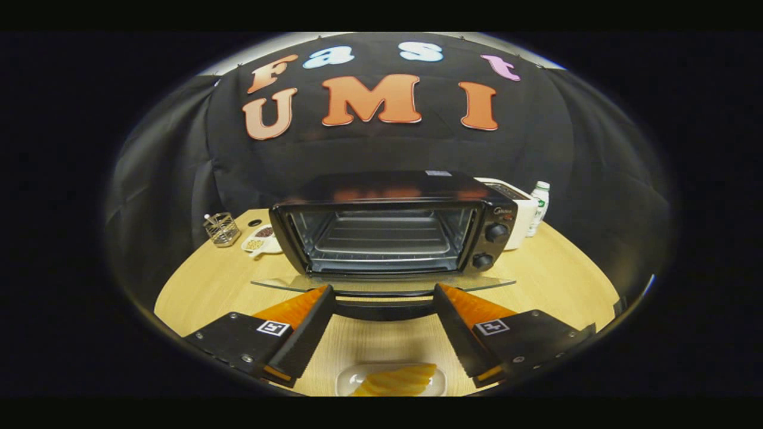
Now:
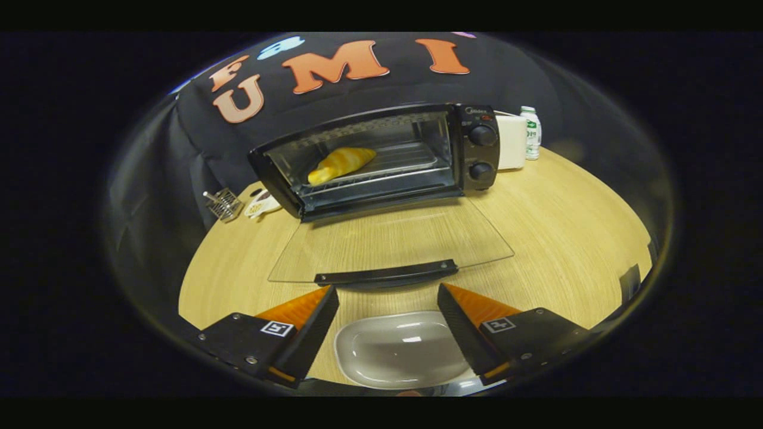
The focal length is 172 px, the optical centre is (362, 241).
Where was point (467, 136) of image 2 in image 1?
[484, 234]
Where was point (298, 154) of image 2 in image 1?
[317, 217]
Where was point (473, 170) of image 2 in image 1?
[477, 261]
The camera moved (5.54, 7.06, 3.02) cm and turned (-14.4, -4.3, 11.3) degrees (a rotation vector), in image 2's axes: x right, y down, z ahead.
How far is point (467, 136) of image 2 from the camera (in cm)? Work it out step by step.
In image 1: (484, 234)
Lens distortion: too large to triangulate
Depth by eye ~ 18.8 cm
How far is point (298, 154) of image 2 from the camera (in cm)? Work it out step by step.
In image 1: (317, 217)
Lens distortion: too large to triangulate
Depth by eye ~ 34.0 cm
